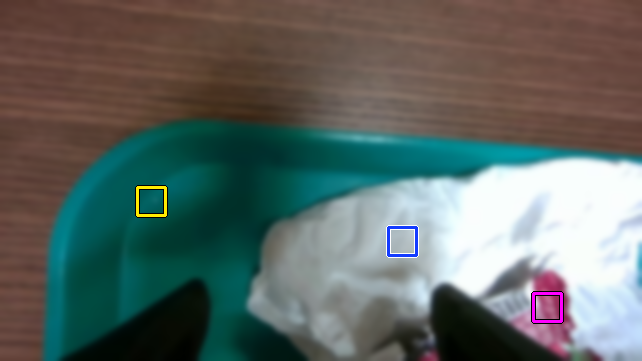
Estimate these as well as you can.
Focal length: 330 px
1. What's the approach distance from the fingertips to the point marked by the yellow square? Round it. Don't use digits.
three centimetres
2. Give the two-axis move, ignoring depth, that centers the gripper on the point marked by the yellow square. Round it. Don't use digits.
six centimetres to the left, one centimetre up
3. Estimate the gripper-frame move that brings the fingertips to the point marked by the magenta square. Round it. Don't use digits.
nine centimetres to the right, three centimetres down, two centimetres forward
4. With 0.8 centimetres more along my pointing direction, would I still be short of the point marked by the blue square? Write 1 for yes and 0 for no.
1
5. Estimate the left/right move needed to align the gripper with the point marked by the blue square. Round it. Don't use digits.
three centimetres to the right
